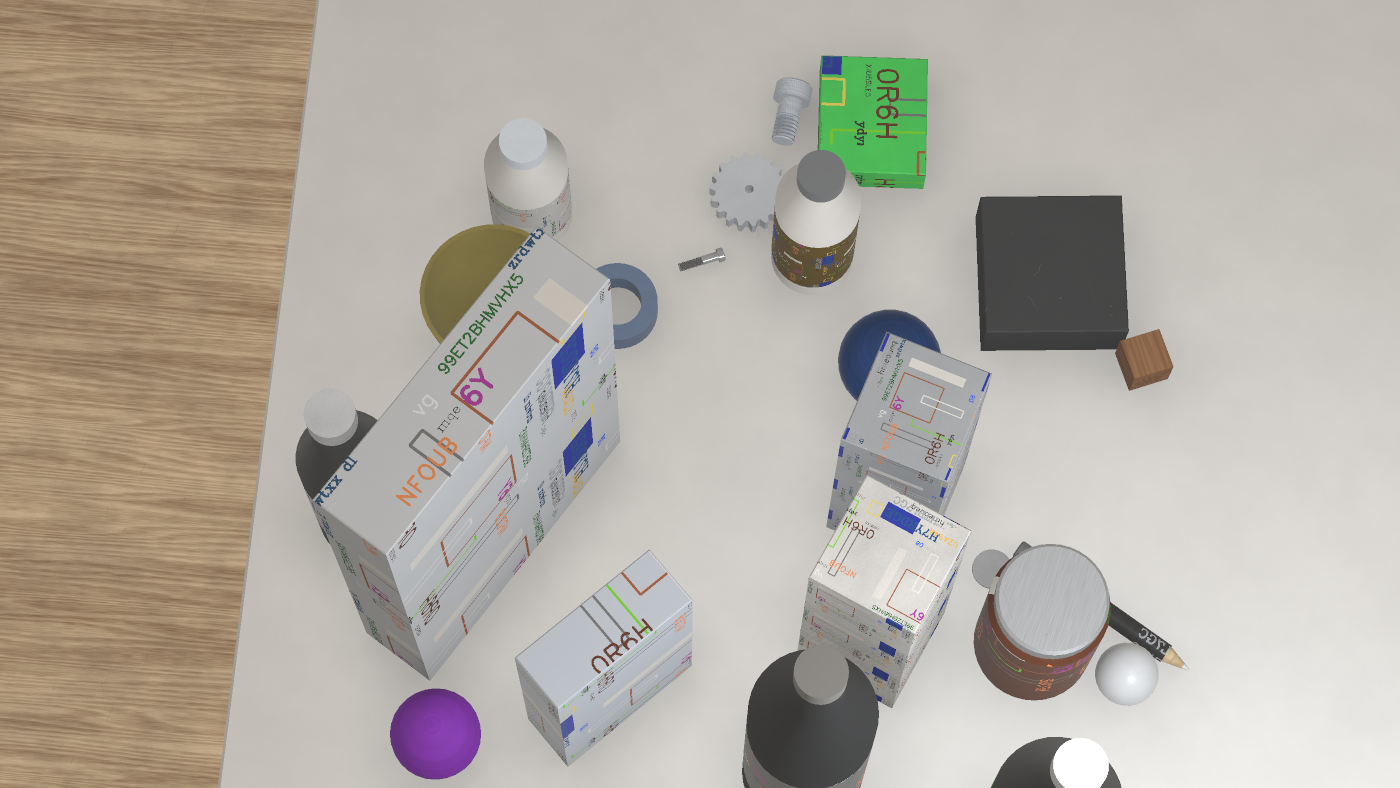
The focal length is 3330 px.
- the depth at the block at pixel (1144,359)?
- approx. 215 centimetres
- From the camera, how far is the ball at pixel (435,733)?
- approx. 205 centimetres
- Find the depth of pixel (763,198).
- approx. 220 centimetres
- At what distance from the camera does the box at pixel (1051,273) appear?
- approx. 216 centimetres
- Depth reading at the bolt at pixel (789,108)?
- approx. 221 centimetres
